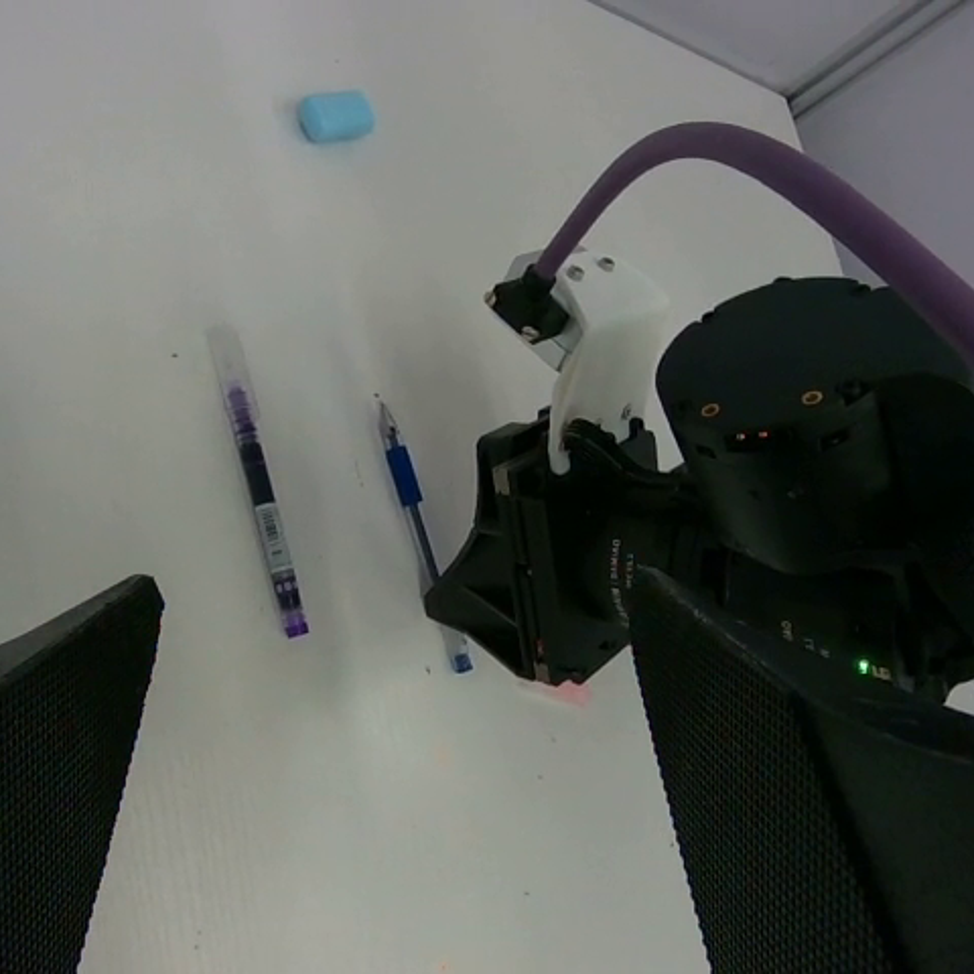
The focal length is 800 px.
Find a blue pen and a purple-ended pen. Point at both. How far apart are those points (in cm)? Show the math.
Blue pen: at (396, 455), depth ≈ 39.1 cm
Purple-ended pen: at (226, 345), depth ≈ 36.1 cm
Gap across the image ≈ 9.1 cm
Depth gap = 39.1 - 36.1 = 3.0 cm
Straight-line distance = sqrt(gap across the image^2 + depth gap^2) = sqrt(9.1^2 + 3.0^2) = 9.6 cm
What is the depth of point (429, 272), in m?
0.447
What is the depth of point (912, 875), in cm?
6.6
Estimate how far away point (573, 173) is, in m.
0.554
